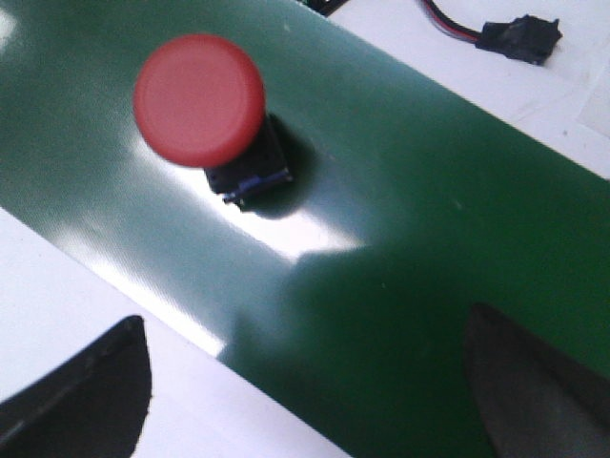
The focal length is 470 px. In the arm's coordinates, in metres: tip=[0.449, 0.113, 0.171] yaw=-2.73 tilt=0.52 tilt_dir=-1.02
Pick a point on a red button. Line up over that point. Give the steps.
Red button: pixel (200, 91)
Spot straight below the gripper: (328, 325)
Error right in the picture ≈ -0.031 m
Error up in the picture ≈ 0.070 m
Picture right, in the arm's axes = (cos(yaw), sin(yaw)) = (cos(-2.73), sin(-2.73)) = (-0.916, -0.400)
Picture up, in the arm's axes = (-sin(yaw), cos(yaw)) = (0.400, -0.916)
Move = error right × picture right + error up × picture up = -0.031 × (-0.916, -0.400) + 0.070 × (0.400, -0.916) = (0.056, -0.052) m
Target = tip + move = (0.449, 0.113) + (0.056, -0.052) = (0.505, 0.061) m
Distance to move = √(0.056² + (-0.052)²) = 0.076 m
Lined up before moving (within 0.02 m)? 0.076 ≥ 0.02, so no
